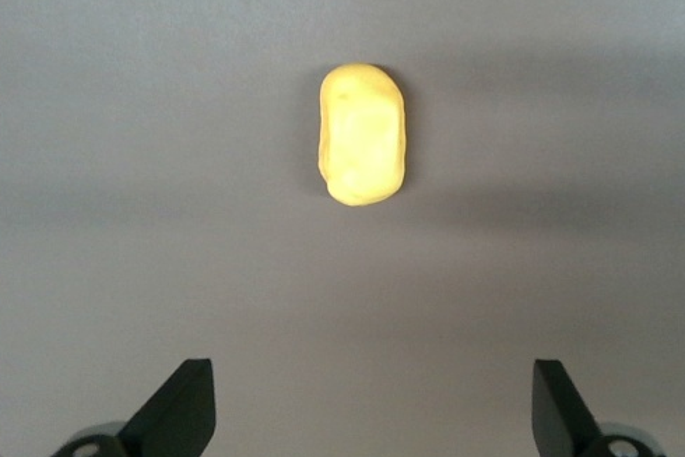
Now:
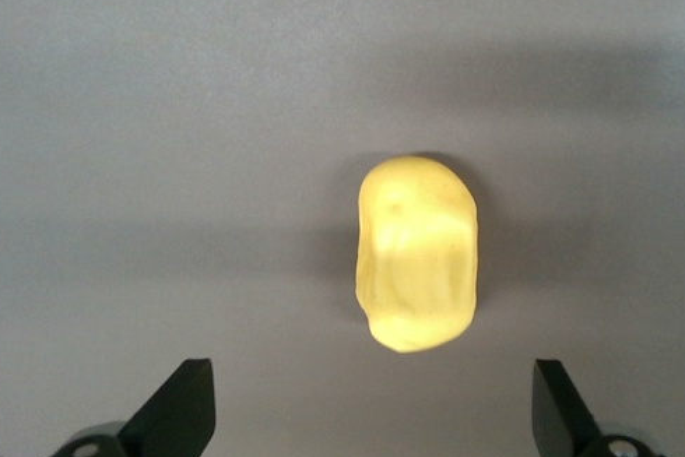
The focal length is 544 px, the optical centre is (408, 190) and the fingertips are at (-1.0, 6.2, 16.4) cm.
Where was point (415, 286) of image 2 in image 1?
[358, 150]
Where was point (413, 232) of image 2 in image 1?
[356, 112]
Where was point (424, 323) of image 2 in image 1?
[366, 180]
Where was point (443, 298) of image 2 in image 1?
[379, 160]
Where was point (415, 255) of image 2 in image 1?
[358, 128]
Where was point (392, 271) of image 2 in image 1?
[341, 140]
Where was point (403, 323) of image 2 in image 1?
[350, 179]
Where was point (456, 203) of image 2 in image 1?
[387, 92]
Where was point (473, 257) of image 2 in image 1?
[400, 133]
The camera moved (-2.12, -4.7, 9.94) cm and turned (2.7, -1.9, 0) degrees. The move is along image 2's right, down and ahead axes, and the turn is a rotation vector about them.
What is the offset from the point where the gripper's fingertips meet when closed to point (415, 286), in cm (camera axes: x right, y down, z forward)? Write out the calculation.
Same point in image 1: (358, 150)
Lens distortion: small
Without the rotation = (358, 150) rotated by (-2.7, 1.9, 0) degrees = (376, 176)
Disparity in y = 176 - 286 = -110 px
Pixels from centre = 176 - 190 = -14 px
Depth = (focal length * move down - pixels from centre * move ahead) / disparity = (544 * (-4.7) - (-14) * 9.94) / (-110) = (-2556.8 - (-139.16)) / (-110) = -2417.64 / (-110) = 22.0 cm
Right of the camera = (x - centre x) * depth / focal length = (415 - 408) * 22.0 / 544 = 0.3 cm
Down from the camera = (y - centre y) * depth / focal length = (286 - 190) * 22.0 / 544 = 3.9 cm
From the fingertips = (right, down, depth) - fingertips = (0.3, 3.9, 22.0) - (-1.0, 6.2, 16.4) = (1.3, -2.3, 5.6) cm
Between the fingers? no
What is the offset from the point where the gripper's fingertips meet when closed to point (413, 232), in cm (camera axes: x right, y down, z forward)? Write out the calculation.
Same point in image 1: (356, 112)
Lens distortion: small
Without the rotation = (356, 112) rotated by (-2.7, 1.9, 0) degrees = (374, 138)
Disparity in y = 138 - 232 = -94 px
Pixels from centre = 138 - 190 = -52 px
Depth = (focal length * move down - pixels from centre * move ahead) / disparity = (544 * (-4.7) - (-52) * 9.94) / (-94) = (-2556.8 - (-516.88)) / (-94) = -2039.92 / (-94) = 21.7 cm
Right of the camera = (x - centre x) * depth / focal length = (413 - 408) * 21.7 / 544 = 0.2 cm
Down from the camera = (y - centre y) * depth / focal length = (232 - 190) * 21.7 / 544 = 1.7 cm
From the fingertips = (right, down, depth) - fingertips = (0.2, 1.7, 21.7) - (-1.0, 6.2, 16.4) = (1.2, -4.5, 5.3) cm
Between the fingers? no
